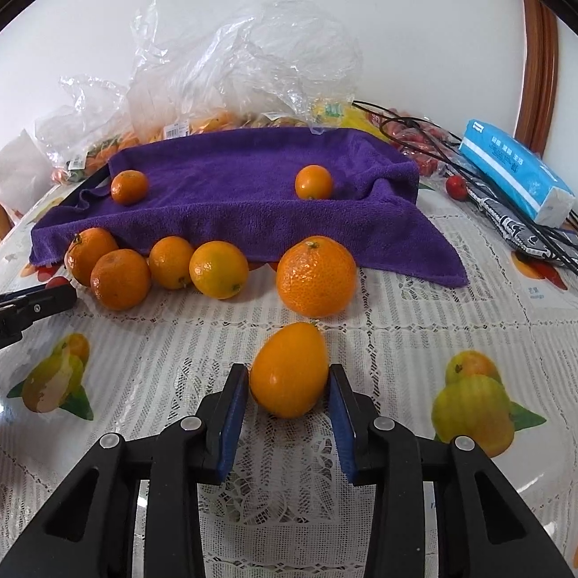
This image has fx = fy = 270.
[request] Which vertical direction in the frame gets the small red fruit at column 457, row 187 over to the oval kumquat?
A) up
B) down
[reply] B
[request] When the small red fruit at column 457, row 187 is moved to the oval kumquat, does it go right or left in the photo?
A) right
B) left
[reply] B
[request] Would carrying the small red fruit at column 457, row 187 to the oval kumquat move it farther from the camera or closer to the camera?
A) farther
B) closer
[reply] B
[request] Do you think the oval kumquat is narrow enough for the gripper fingers if they open to 6 cm?
A) No
B) Yes
[reply] B
